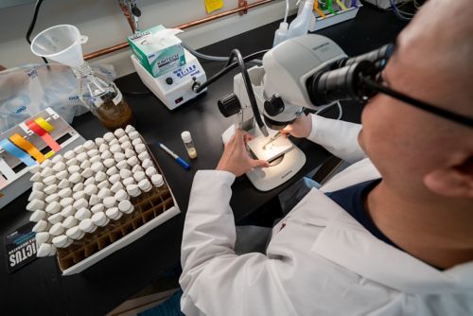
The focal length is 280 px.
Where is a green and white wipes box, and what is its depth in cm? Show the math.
Pixel: (158, 49)
Endpoints: (129, 36), (184, 62)
Span in pixels = sqrt((184 - 129)^2 + (62 - 36)^2) = 61 px
Physical span: about 14.2 cm
Distance from the camera = focal length * physical span / span in pixels = 280 * 14.2 / 61 = 65.2 cm
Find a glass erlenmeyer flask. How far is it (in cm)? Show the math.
Pixel: (103, 98)
Endpoints: (76, 67), (126, 125)
Span in pixels = sqrt((126 - 76)^2 + (125 - 67)^2) = 77 px
Physical span: about 17.4 cm
Distance from the camera = focal length * physical span / span in pixels = 280 * 17.4 / 77 = 63.3 cm
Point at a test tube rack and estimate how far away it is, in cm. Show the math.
Pixel: (110, 228)
Endpoints: (36, 239), (157, 164)
Span in pixels = sqrt((157 - 36)^2 + (239 - 164)^2) = 142 px
Physical span: about 25.1 cm
Distance from the camera = focal length * physical span / span in pixels = 280 * 25.1 / 142 = 49.5 cm
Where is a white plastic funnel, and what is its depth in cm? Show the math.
Pixel: (61, 44)
Endpoints: (31, 42), (81, 48)
Span in pixels = sqrt((81 - 31)^2 + (48 - 42)^2) = 50 px
Physical span: about 10.1 cm
Distance from the camera = focal length * physical span / span in pixels = 280 * 10.1 / 50 = 56.6 cm
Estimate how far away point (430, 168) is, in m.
0.306
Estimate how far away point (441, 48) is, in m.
0.266
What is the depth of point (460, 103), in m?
0.267
